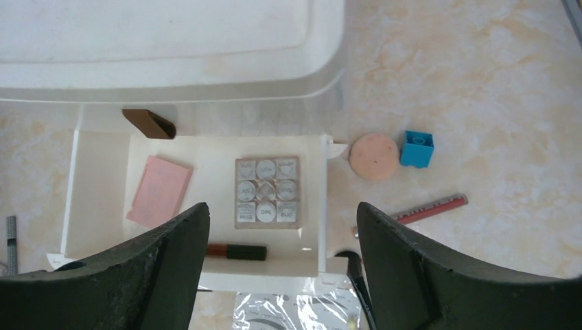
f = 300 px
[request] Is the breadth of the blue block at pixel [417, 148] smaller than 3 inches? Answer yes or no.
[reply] Yes.
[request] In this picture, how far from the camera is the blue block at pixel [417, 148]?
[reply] I'd estimate 13.1 inches.
